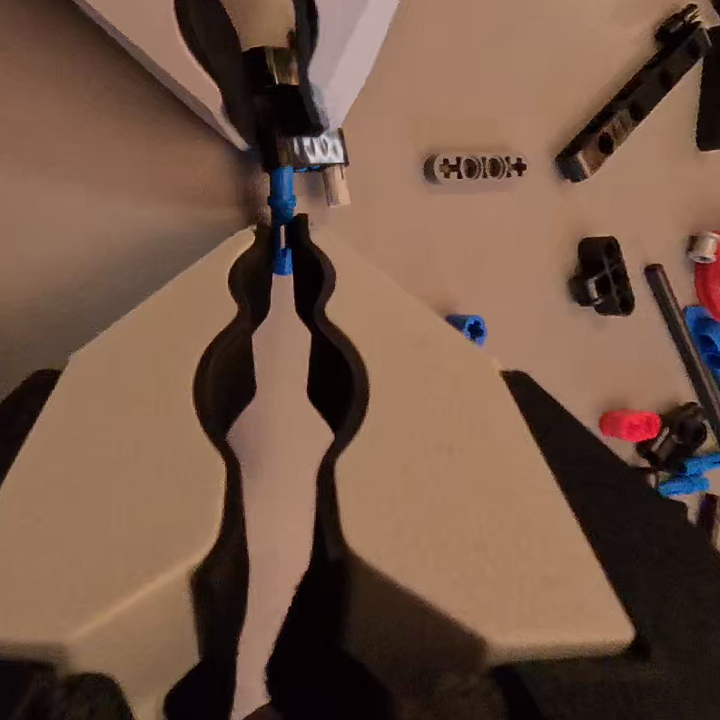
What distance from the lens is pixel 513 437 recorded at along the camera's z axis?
3.48 inches

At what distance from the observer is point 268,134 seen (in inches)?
5.50

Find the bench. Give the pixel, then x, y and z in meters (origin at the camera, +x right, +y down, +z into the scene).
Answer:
(497, 14), at (0.034, -0.090, 0.185)

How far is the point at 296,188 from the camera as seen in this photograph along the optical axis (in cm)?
15.6

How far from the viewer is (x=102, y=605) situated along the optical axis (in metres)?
0.066

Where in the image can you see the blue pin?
(281, 217)

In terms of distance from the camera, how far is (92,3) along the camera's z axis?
0.104m

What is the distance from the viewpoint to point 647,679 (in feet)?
0.219
